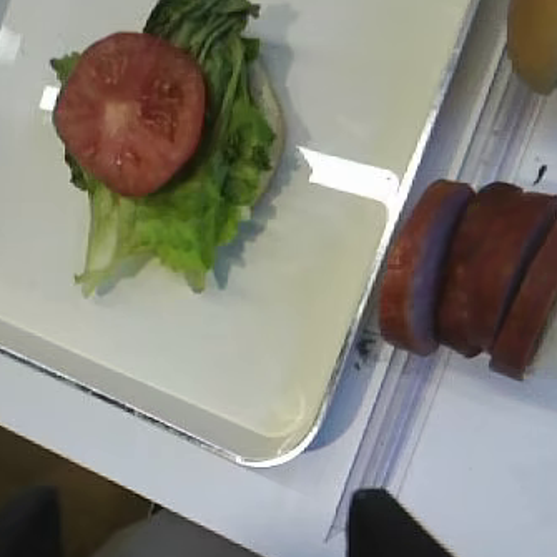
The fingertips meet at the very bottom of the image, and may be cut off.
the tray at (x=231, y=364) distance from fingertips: 24.1 cm
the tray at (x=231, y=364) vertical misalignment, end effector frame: down: 7.4 cm
